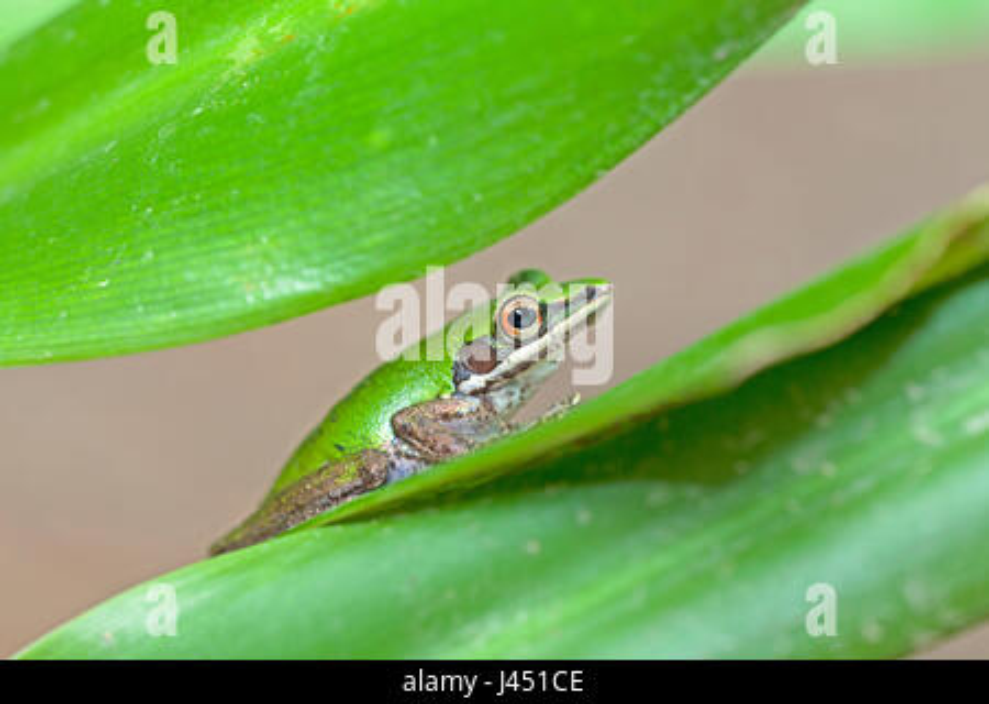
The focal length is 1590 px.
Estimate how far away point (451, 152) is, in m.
0.098
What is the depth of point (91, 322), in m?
0.103
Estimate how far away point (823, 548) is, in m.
0.091
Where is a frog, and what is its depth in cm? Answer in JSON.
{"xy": [434, 401], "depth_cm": 15.9}
